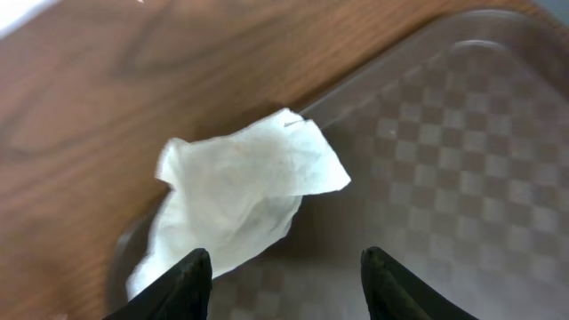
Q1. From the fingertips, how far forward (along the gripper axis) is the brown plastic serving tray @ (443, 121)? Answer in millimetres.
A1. 95 mm along the approach axis.

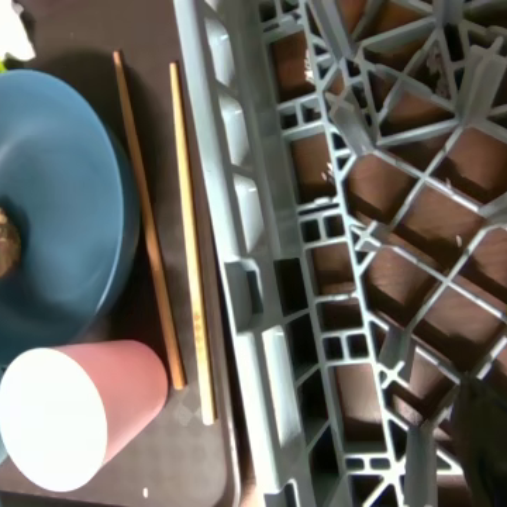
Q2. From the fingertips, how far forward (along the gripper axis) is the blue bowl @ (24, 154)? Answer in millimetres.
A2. 285 mm along the approach axis.

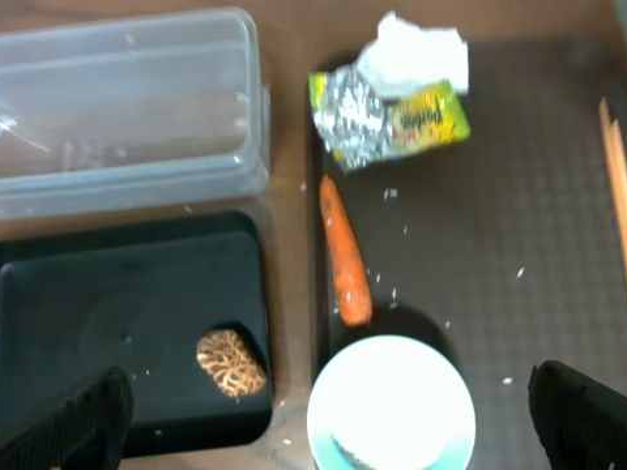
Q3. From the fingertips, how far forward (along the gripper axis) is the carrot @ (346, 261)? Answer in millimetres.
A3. 238 mm along the approach axis.

